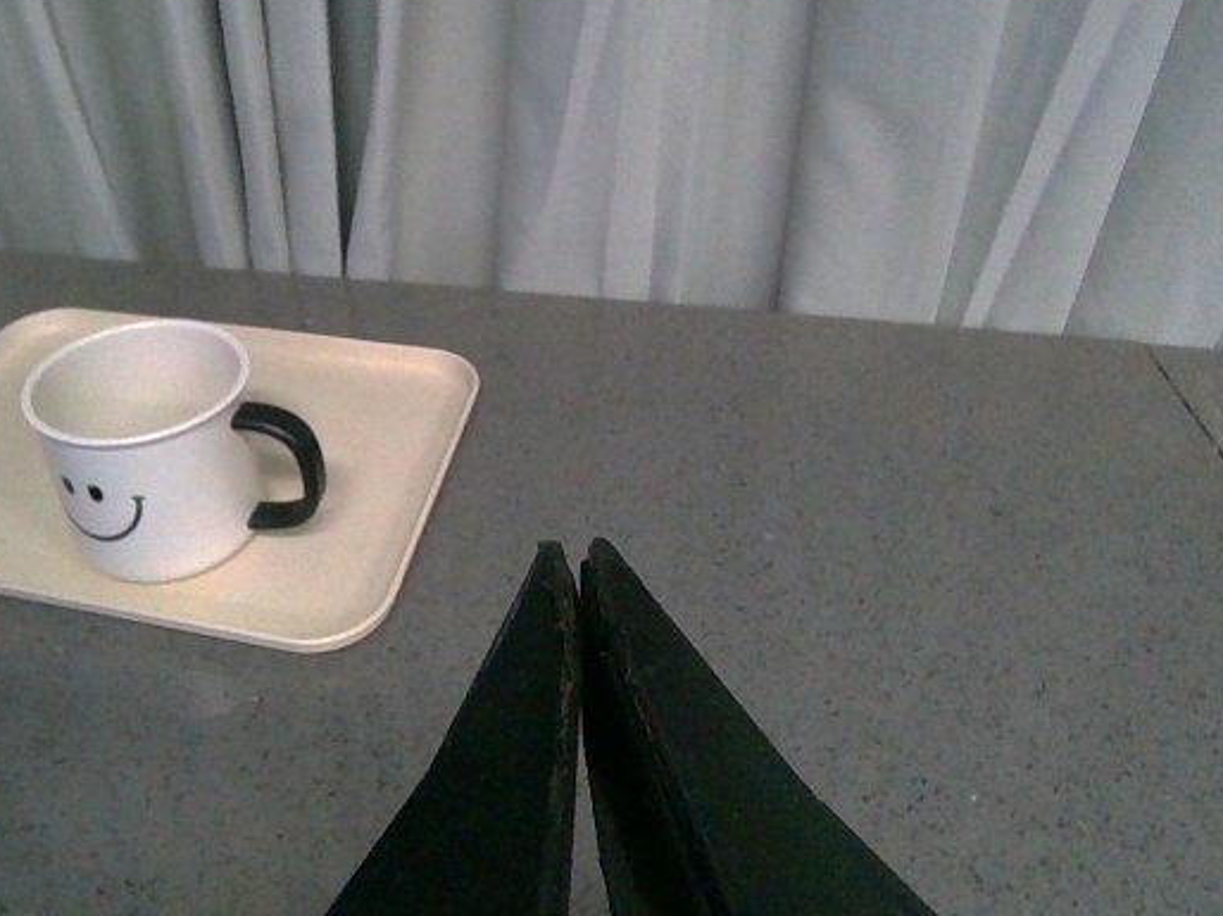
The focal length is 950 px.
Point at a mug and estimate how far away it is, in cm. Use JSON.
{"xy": [136, 410], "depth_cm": 46.1}
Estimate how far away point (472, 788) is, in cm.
6.5
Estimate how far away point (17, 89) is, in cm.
66.3
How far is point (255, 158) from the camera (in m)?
0.642
